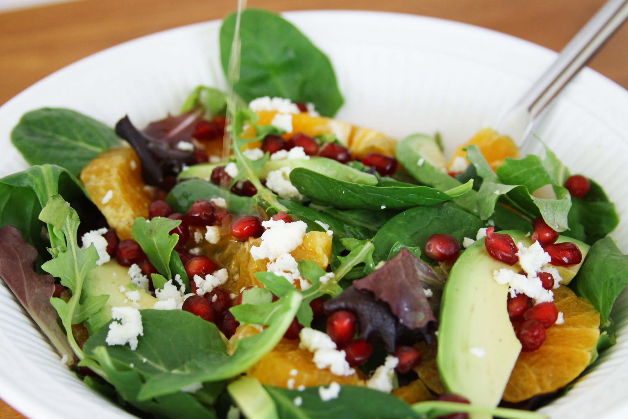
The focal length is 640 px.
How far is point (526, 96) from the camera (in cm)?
24.0
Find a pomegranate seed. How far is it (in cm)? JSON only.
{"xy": [564, 254], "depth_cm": 18.2}
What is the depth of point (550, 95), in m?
0.237
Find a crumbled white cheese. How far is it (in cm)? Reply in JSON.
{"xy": [279, 238], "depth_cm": 17.3}
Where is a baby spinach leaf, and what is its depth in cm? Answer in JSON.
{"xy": [368, 193], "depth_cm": 18.8}
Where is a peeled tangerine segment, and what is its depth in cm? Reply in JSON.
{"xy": [558, 350], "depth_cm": 16.4}
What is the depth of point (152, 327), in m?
0.168
